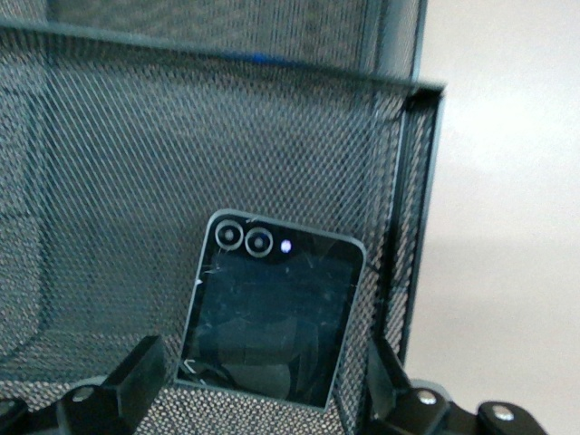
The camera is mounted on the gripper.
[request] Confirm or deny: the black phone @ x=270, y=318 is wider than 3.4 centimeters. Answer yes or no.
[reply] yes
